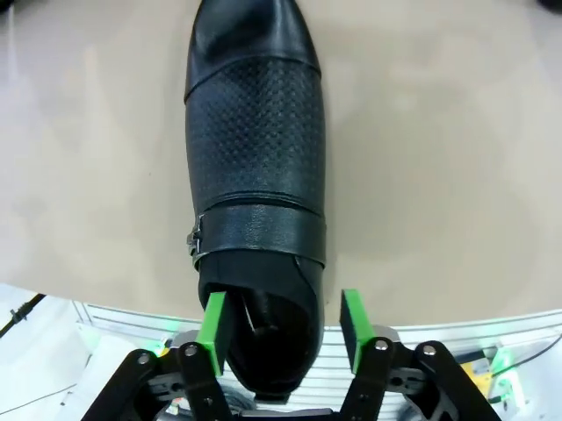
ok so the tan table located at x=439, y=175 and the glossy black shoe located at x=255, y=149, which one is further away from the camera in this shot
Tell me briefly.
Answer:
The tan table is further.
I want the one farther from the camera, the surface at x=318, y=89 or the surface at x=92, y=364. Tell me briefly.
Answer:
The surface at x=92, y=364.
depth check: the surface at x=510, y=167 vs the surface at x=365, y=382, which is farther
Tell me briefly.
Answer:
The more distant is the surface at x=510, y=167.
Give the 3D distance separating the glossy black shoe located at x=255, y=149 and the surface at x=318, y=89. [centimeters] Tell me briefly.
Answer:
4.9 cm or so.
Where along the depth axis is the surface at x=422, y=261, counting from the camera, in centimeters? Tell me briefly.
Answer:
23.4 cm from the camera.
Please tell me the depth of the surface at x=177, y=353 as seen from the camera. [centimeters] Tell me briefly.
Answer:
About 9.9 cm from the camera.
From where this photo was taken, how far away is the surface at x=433, y=148, in centimeters? Tell me briefly.
Answer:
Around 19.6 cm.
Checking: how far is the surface at x=422, y=261 from the tan table located at x=439, y=175, in centimeters? Tell me briefly.
Answer:
Roughly 7.1 cm in a straight line.
